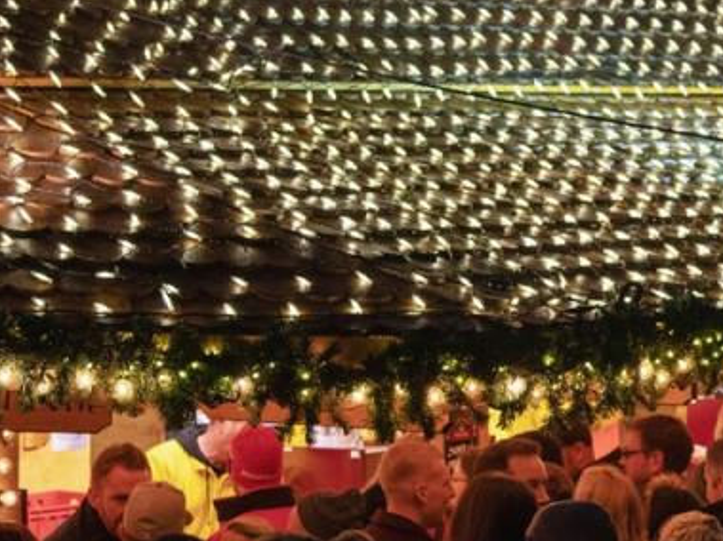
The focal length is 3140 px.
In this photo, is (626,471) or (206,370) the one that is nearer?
(206,370)

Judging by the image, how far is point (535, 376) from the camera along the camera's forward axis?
11.1 metres

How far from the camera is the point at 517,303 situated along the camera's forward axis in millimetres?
11276

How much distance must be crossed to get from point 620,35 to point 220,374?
5.01 meters

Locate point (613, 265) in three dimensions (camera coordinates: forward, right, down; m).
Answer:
(12.12, 0.97, -0.02)

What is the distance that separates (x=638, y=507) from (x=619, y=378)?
0.56 m

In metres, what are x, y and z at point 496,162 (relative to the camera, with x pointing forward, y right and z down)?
(13.08, 0.56, -0.45)

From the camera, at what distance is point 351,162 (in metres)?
12.6

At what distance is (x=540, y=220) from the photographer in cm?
1243

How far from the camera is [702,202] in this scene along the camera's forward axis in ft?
43.6

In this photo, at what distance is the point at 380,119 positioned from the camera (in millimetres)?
13304

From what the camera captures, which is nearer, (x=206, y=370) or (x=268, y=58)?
(x=206, y=370)

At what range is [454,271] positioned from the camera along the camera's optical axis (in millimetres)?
11502

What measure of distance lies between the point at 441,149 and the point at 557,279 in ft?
4.89

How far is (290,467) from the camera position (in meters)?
14.7

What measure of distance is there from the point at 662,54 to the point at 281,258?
4318 mm

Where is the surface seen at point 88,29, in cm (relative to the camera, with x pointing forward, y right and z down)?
(1288, -111, -98)

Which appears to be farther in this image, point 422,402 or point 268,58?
point 268,58

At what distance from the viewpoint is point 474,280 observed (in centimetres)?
1148

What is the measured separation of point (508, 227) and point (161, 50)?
5.77ft

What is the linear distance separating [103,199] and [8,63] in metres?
1.09
